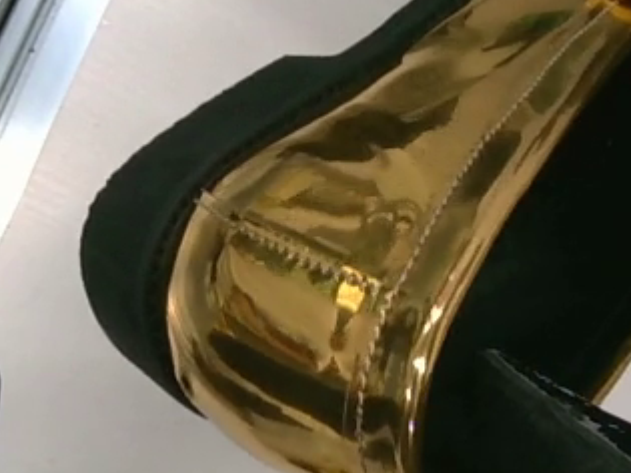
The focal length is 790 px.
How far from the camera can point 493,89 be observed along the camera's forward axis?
0.545 ft

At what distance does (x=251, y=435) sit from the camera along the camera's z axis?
15.8cm

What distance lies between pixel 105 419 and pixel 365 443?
232mm

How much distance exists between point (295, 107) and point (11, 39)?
8.43 inches

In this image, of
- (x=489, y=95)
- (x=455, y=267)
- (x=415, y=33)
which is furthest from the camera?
(x=415, y=33)

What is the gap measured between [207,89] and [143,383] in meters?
0.140

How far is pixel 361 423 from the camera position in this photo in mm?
141

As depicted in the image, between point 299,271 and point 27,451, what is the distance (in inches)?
9.31

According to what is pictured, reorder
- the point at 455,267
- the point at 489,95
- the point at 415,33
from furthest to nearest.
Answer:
the point at 415,33, the point at 489,95, the point at 455,267

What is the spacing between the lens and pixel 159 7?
0.362 metres

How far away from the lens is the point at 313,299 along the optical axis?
145mm

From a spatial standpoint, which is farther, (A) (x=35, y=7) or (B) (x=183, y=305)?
(A) (x=35, y=7)

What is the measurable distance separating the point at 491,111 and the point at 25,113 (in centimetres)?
24.0

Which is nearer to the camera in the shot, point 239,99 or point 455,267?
point 455,267

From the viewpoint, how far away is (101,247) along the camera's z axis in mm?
180

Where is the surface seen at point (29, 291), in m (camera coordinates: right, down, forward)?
(-0.125, 0.024, 0.333)

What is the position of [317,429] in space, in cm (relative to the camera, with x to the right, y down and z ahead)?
(0.0, 3.6, 14.7)

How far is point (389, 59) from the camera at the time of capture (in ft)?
0.590

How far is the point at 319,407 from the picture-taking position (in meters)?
0.145

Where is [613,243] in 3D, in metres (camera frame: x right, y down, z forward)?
(0.077, 0.002, 0.210)

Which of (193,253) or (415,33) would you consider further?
(415,33)

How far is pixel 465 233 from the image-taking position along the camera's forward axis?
14.3cm

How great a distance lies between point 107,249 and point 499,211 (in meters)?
0.087
